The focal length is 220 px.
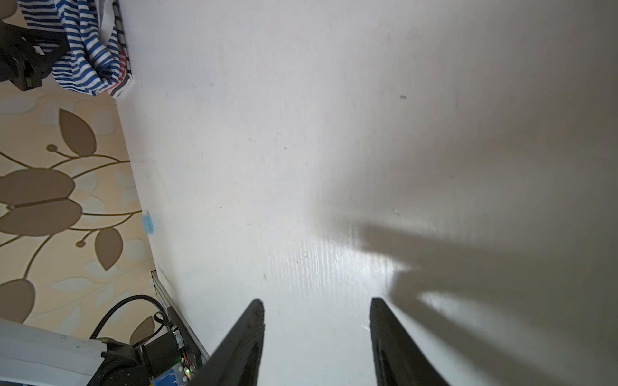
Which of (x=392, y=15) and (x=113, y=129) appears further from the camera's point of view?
(x=113, y=129)

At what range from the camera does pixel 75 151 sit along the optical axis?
563mm

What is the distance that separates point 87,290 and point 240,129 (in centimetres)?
78.6

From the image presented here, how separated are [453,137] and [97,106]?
33.45 inches

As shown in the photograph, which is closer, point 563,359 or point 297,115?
point 563,359

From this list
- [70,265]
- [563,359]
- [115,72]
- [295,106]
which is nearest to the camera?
[563,359]

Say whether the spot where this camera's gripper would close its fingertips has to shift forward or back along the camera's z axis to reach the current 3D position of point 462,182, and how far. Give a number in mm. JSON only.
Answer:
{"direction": "back", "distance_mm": 23}

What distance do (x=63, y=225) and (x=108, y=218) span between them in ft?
0.273

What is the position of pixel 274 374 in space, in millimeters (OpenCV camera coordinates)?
(-39, 162, 200)

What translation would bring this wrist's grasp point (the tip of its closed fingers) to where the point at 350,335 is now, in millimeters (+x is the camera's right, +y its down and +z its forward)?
(21, 28, 28)

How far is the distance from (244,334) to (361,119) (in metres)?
0.090

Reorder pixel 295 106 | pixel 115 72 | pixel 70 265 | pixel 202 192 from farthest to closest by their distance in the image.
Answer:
pixel 70 265, pixel 115 72, pixel 202 192, pixel 295 106

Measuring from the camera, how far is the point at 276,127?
12.7 cm

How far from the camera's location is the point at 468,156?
6.8 centimetres

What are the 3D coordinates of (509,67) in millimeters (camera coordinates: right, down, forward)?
(52, -31, 58)

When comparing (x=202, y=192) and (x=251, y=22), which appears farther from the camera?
(x=202, y=192)

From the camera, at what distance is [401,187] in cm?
8.5

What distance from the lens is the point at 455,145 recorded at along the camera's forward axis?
70 millimetres

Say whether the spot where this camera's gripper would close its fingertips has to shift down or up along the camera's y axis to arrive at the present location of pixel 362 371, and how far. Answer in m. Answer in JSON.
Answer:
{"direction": "down", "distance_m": 0.046}

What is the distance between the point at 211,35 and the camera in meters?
0.159

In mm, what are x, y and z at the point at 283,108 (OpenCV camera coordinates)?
(-18, -42, 120)

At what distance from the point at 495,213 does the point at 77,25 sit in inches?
21.15

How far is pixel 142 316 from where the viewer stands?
693mm

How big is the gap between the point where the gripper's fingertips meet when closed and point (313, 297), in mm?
46

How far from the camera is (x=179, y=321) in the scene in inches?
18.81

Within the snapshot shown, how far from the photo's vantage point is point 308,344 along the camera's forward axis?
0.152 meters

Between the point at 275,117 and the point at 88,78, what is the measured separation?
0.434m
